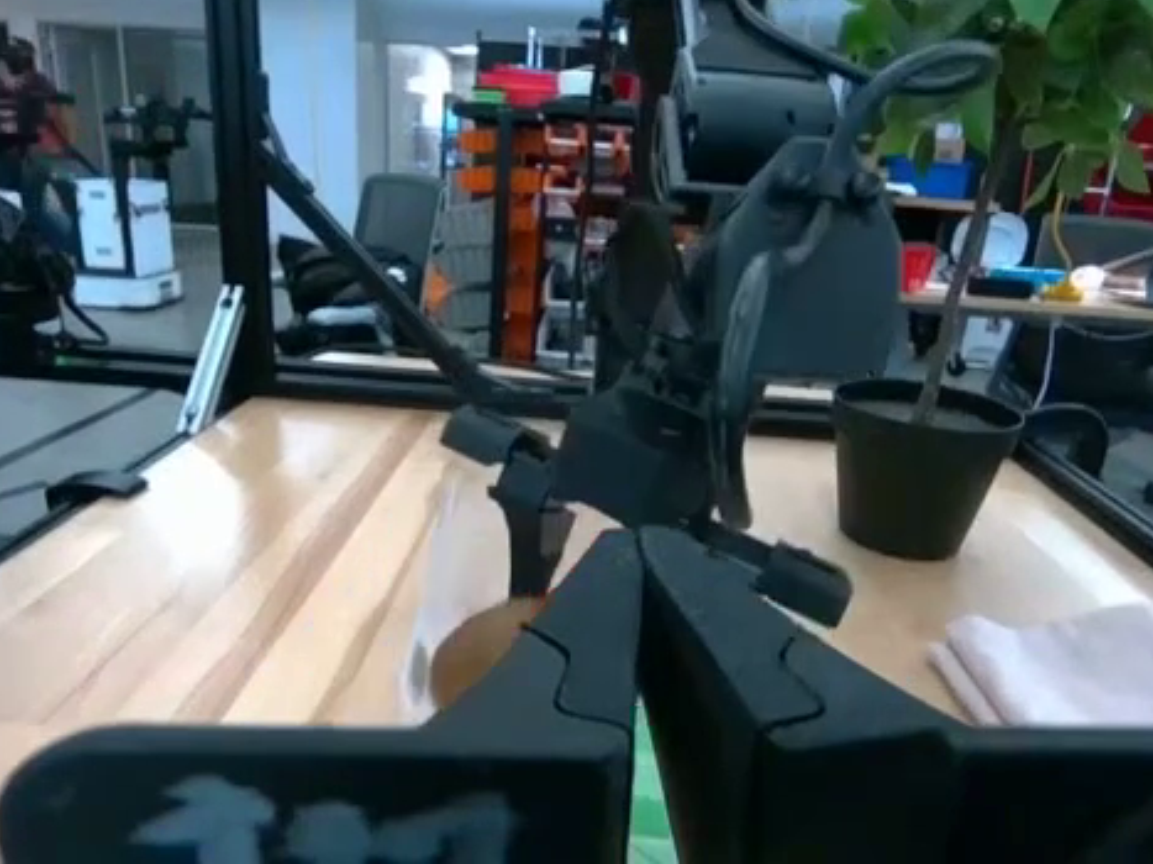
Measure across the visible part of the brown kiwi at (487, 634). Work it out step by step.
Physical span ~ 5.6 cm
Endpoints: (433, 689), (524, 598)
Span in pixels = sqrt((524 - 433)**2 + (689 - 598)**2) = 129 px
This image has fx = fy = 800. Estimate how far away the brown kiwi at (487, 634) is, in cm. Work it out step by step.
Depth = focal length * physical span / span in pixels = 800 * 5.6 / 129 = 34.7 cm
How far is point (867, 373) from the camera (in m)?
0.26
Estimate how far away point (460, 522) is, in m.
0.54
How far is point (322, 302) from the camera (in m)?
2.17
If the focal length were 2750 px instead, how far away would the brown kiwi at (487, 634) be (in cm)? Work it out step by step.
Depth = focal length * physical span / span in pixels = 2750 * 5.6 / 129 = 119.4 cm
